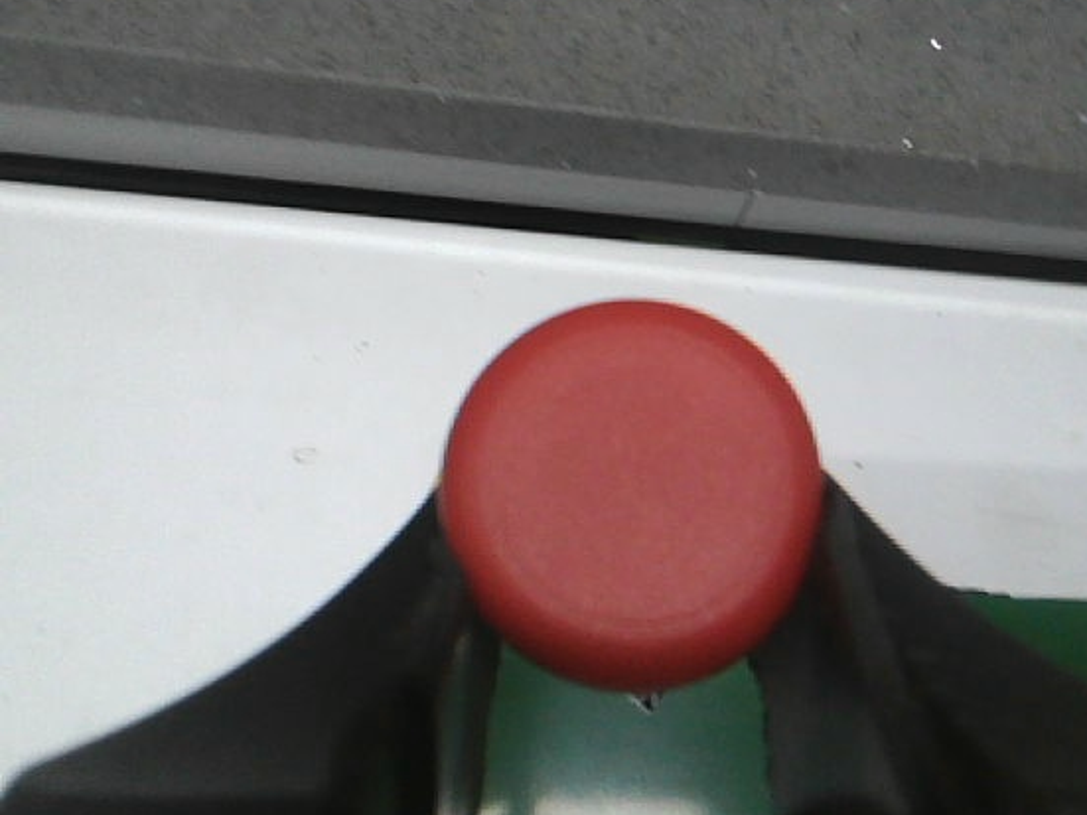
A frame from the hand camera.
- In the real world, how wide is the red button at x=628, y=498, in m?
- 0.034 metres
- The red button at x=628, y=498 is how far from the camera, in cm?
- 8.7 centimetres
